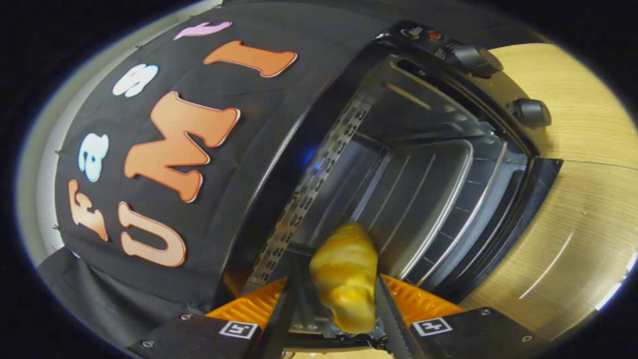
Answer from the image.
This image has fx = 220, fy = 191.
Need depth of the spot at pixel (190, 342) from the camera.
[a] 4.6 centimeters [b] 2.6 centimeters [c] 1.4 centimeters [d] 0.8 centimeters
a
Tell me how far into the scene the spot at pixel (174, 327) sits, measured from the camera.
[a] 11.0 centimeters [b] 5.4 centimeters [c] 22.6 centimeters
b
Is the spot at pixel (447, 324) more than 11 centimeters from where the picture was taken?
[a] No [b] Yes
a
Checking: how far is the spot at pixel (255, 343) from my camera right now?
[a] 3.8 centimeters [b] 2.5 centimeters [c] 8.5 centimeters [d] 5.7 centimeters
d
